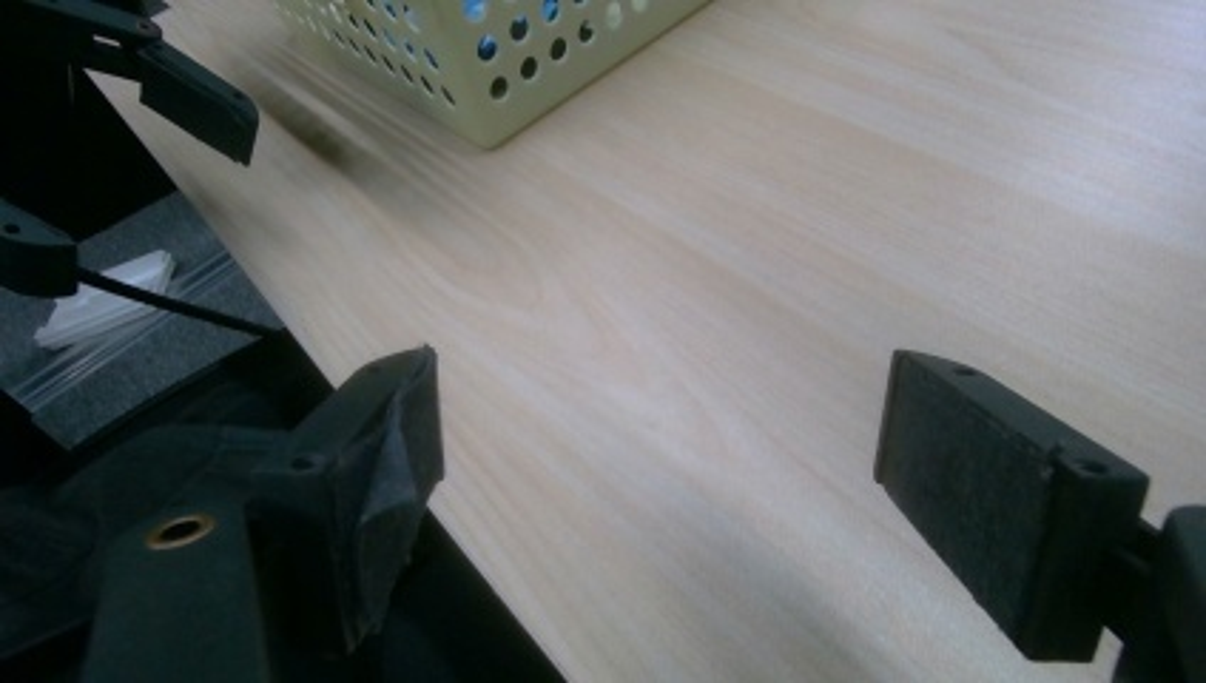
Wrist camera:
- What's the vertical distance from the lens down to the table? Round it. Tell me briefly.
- It's 15cm up.
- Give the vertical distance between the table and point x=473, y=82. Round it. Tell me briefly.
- Its height is 3cm.
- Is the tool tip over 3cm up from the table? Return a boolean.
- true
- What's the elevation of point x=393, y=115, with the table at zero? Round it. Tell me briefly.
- It's 0cm up.
